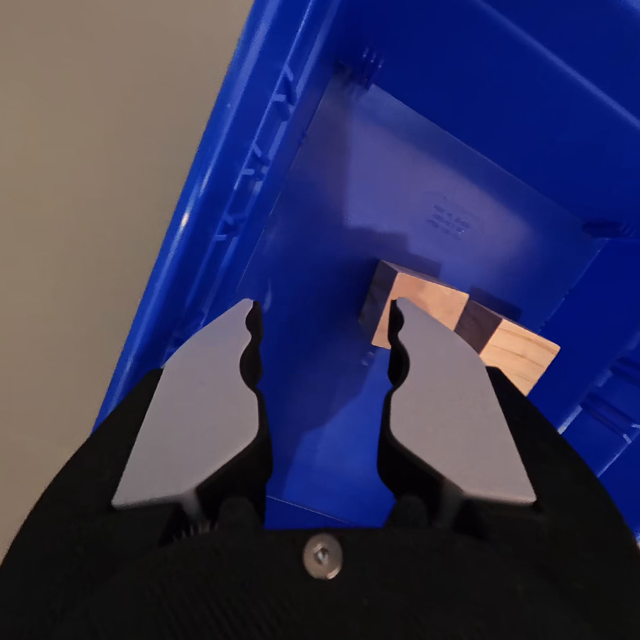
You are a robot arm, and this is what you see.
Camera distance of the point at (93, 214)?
about 18.3 cm
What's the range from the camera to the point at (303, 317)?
about 20.5 cm
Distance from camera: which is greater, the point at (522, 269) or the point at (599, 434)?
the point at (522, 269)
